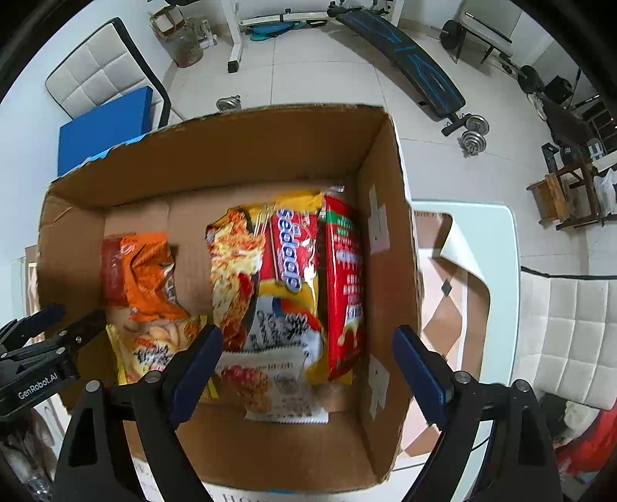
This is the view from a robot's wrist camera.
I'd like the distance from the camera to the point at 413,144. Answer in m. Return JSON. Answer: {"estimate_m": 0.965}
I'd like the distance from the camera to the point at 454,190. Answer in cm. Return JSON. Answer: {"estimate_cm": 94.7}
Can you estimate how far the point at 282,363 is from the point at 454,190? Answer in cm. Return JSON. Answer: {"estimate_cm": 114.3}
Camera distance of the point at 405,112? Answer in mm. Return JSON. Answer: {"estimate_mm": 976}
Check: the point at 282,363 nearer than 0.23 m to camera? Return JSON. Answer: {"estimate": true}
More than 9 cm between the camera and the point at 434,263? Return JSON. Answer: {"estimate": true}
